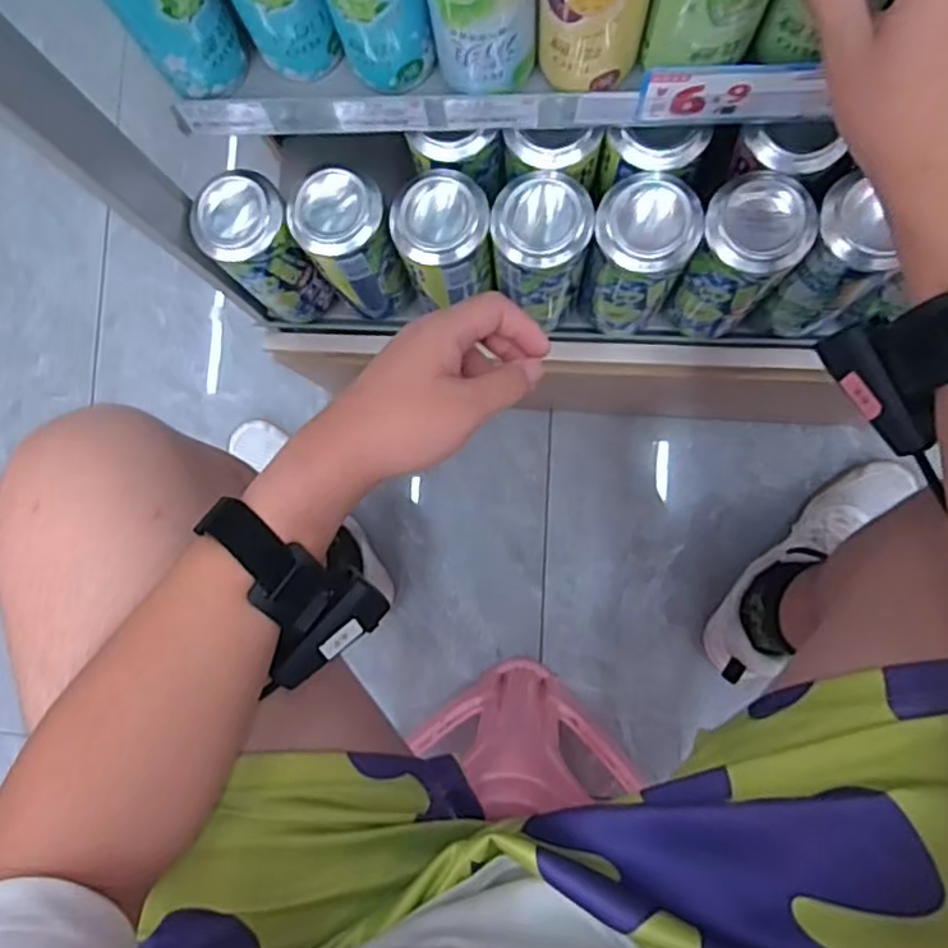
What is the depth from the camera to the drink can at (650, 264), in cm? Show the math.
Edges: (655, 173), (632, 335)
Actual size across the line of sight: about 11.5 cm
Apparent size = sqrt((655 - 632)^2 + (335 - 173)^2) = 164 px
Focal length: about 740 px
Depth = focal length * actual size / apparent size = 740 * 11.5 / 164 = 51.9 cm
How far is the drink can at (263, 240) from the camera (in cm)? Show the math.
Edges: (219, 174), (305, 323)
Actual size across the line of sight: about 13.1 cm
Apparent size = sqrt((305 - 219)^2 + (323 - 174)^2) = 172 px
Depth = focal length * actual size / apparent size = 740 * 13.1 / 172 = 56.4 cm
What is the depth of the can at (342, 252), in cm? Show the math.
Edges: (306, 176), (407, 304)
Actual size across the line of sight: about 11.8 cm
Apparent size = sqrt((407 - 306)^2 + (304 - 176)^2) = 163 px
Depth = focal length * actual size / apparent size = 740 * 11.8 / 163 = 53.6 cm
